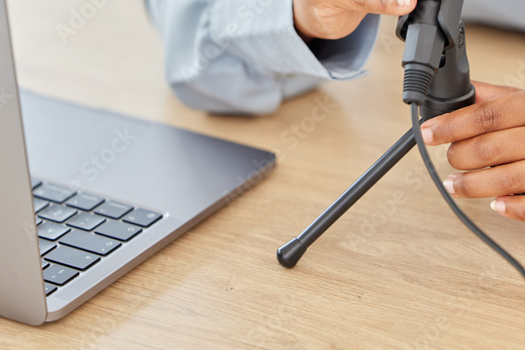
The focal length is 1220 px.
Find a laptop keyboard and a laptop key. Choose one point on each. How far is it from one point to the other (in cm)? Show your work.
Laptop keyboard: at (81, 230), depth ≈ 64.7 cm
Laptop key: at (91, 242), depth ≈ 63.9 cm
Difference in the image plane ≈ 0.8 cm
Depth difference = 64.7 − 63.9 = 0.8 cm
Straight-line distance = √(difference in the image plane² + depth difference²) = √(0.8² + 0.8²) = 1.1 cm
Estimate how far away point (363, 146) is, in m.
0.741
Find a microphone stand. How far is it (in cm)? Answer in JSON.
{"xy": [433, 105], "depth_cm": 64.1}
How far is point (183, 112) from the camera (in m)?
0.798
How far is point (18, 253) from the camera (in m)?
0.575
